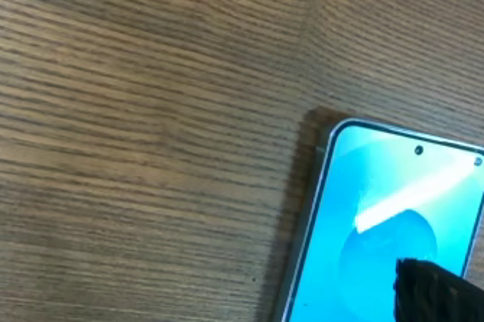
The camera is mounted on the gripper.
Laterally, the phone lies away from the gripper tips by 7.5 cm right.
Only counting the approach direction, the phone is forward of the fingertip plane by 6.2 cm.
